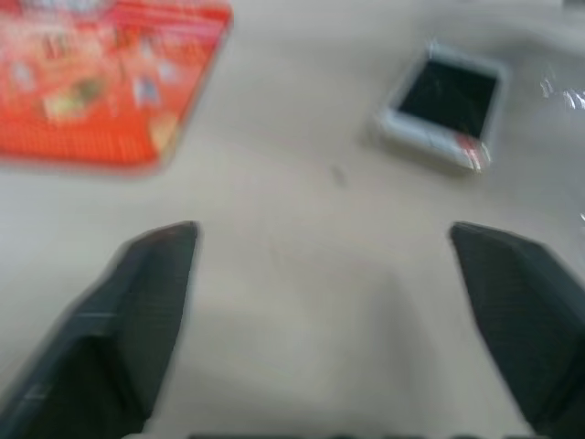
Input: If I'm looking through this camera, how far away is the point at (491, 327)? Reply in plain English.
Output: 8.2 cm or so.
Input: What is the distance between the camera and the point at (484, 191)? Reply in plain English.
Output: Maybe 17.3 cm.
Input: Find the distance between the point at (479, 309) and the camera. Reply in plain English.
Output: 8.8 cm.
Input: Determine the distance from the point at (491, 327) to the point at (484, 191). Reply in plain English.
Output: About 10.9 cm.
Input: Which has the larger distance to the camera, the point at (67, 115) or the point at (419, 123)? Reply in plain English.
Output: Probably the point at (419, 123).
Input: Check whether the point at (180, 39) lies at a greater depth than the point at (467, 180).
Output: yes
Input: Tell me the distance between the point at (467, 180) and the point at (419, 123). Reply in plain English.
Output: I get 4.1 cm.
